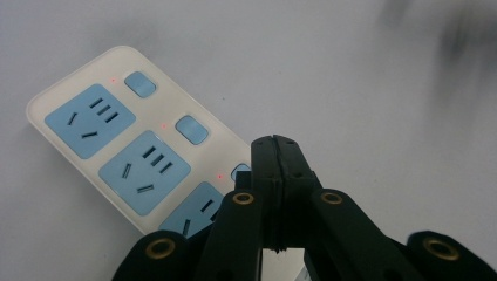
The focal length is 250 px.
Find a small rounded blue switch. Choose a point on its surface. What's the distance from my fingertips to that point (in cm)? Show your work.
Where the fingertips would meet: at (271, 155), depth ≈ 11.2 cm
Small rounded blue switch: at (140, 84), depth ≈ 14.9 cm
Ahead = object depth − fingertip depth = 14.9 − 11.2 = 3.7 cm
Right of the fingertips ≈ -7.4 cm
Down from the fingertips ≈ -3.9 cm
Distance = √(ahead² + right² + down²) = √(3.7² + (-7.4)² + (-3.9)²) = 9.1 cm
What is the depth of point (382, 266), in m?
0.05
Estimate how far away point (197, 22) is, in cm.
21.1
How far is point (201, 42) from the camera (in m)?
0.20
